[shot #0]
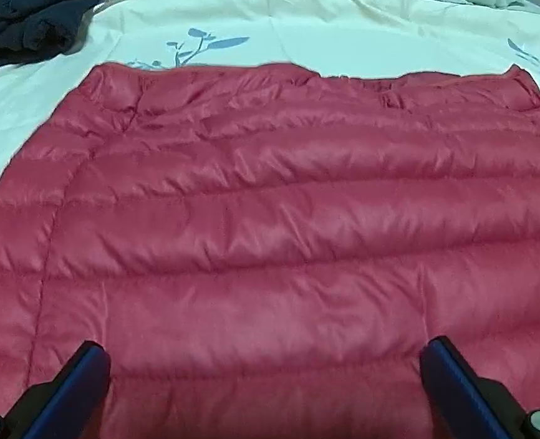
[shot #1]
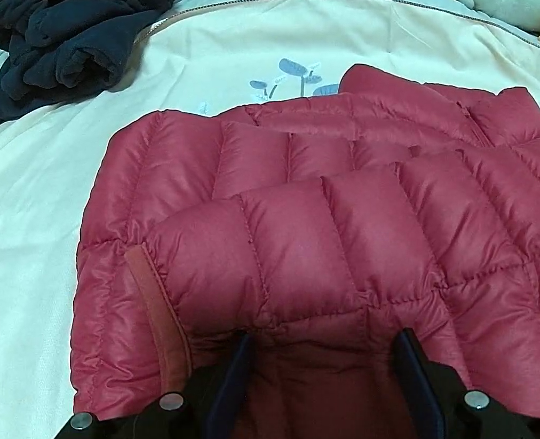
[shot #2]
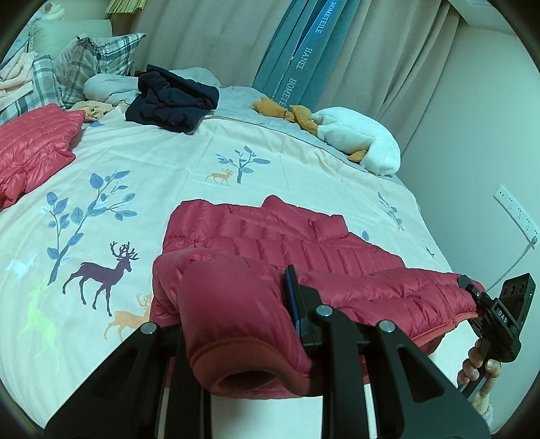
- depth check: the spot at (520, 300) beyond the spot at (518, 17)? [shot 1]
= No
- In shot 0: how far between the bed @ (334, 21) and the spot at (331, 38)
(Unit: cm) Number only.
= 7.4
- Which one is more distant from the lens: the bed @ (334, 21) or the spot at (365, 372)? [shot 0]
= bed @ (334, 21)
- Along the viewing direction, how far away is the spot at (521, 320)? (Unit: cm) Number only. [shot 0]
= 11.0
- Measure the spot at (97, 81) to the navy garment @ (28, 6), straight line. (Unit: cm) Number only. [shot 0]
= 41.0
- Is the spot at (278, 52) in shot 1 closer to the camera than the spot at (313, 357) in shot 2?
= No
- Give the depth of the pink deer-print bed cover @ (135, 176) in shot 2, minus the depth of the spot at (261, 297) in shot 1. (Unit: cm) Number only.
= 25.1
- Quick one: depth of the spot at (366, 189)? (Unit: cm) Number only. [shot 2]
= 77.8
